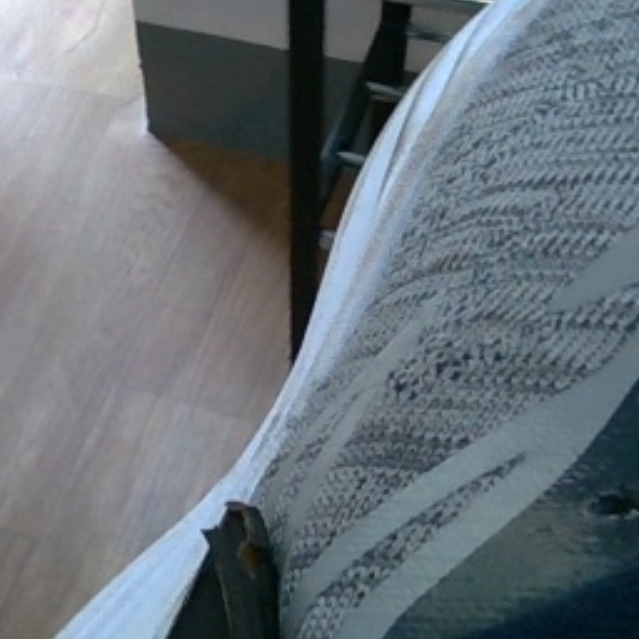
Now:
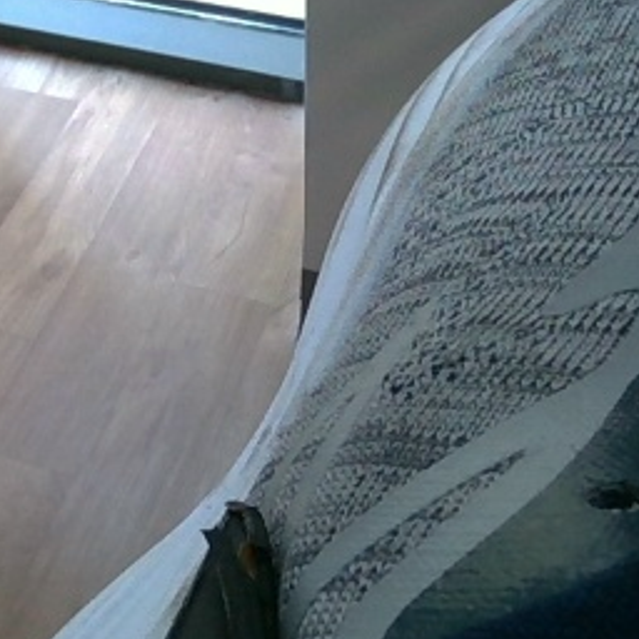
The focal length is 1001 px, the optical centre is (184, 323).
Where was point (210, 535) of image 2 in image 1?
on the gripper
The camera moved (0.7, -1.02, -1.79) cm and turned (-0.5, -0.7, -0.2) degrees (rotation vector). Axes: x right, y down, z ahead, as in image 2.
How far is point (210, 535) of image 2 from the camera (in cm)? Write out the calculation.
In image 1: it moves with the camera, so can't triangulate
Depth ≈ 10.5 cm
